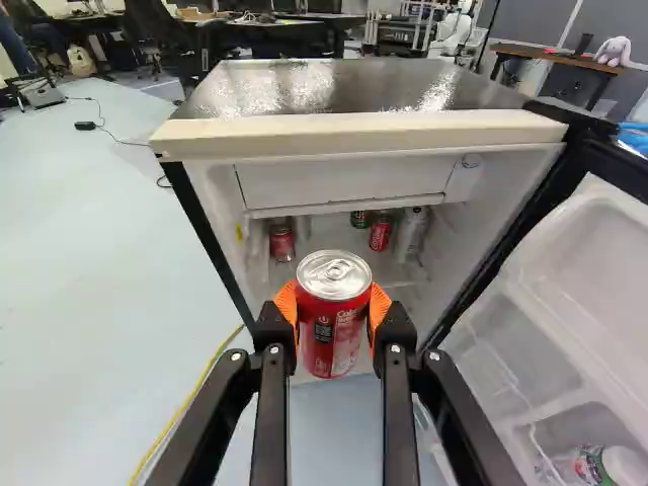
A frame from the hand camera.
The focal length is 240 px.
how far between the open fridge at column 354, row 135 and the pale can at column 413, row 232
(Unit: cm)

37.2 centimetres

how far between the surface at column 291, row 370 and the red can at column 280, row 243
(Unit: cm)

47.0 centimetres

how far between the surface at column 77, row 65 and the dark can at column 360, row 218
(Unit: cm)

563.0 centimetres

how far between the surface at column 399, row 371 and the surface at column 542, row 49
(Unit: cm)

349.8 centimetres

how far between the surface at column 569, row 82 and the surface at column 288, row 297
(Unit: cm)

345.1 centimetres

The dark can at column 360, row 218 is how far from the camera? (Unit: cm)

70.2 centimetres

